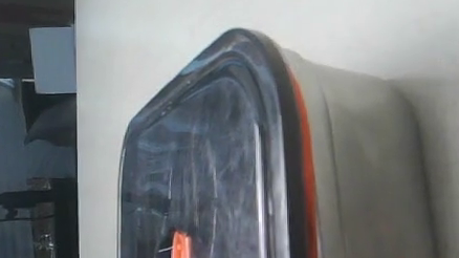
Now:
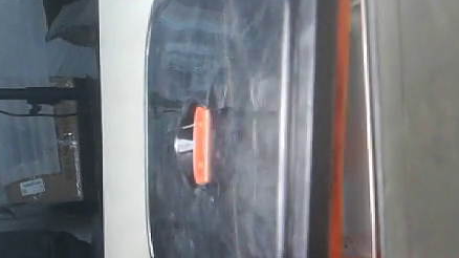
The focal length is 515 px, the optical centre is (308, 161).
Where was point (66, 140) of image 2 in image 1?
[43, 242]
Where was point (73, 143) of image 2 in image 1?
[50, 244]
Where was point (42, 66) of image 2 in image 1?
[20, 169]
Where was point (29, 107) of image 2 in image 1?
[6, 212]
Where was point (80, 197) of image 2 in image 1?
out of view
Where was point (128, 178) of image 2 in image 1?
out of view
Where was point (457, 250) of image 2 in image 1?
out of view
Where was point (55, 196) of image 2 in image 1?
out of view
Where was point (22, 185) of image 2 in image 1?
out of view
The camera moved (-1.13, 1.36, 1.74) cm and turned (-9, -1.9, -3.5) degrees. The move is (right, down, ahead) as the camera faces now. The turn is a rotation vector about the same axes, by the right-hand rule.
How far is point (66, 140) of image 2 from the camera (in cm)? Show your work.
Same point in image 1: (43, 242)
Lens distortion: small
Without the rotation = (43, 242) rotated by (9, 1.9, 3.5) degrees = (65, 145)
Shift in y = 145 − 140 = 5 px, too small to triangulate
Depth ≈ 221.6 cm
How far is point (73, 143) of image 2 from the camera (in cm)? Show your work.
Same point in image 1: (50, 244)
Lens distortion: small
Without the rotation = (50, 244) rotated by (9, 1.9, 3.5) degrees = (72, 147)
Shift in y = 147 − 143 = 4 px, too small to triangulate
Depth ≈ 223.1 cm
